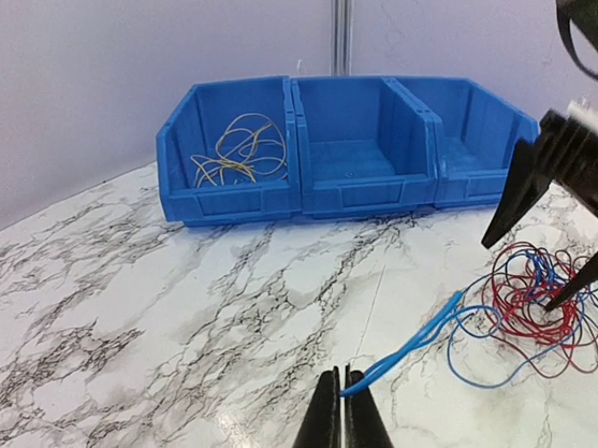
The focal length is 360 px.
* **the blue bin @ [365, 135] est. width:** 15 cm
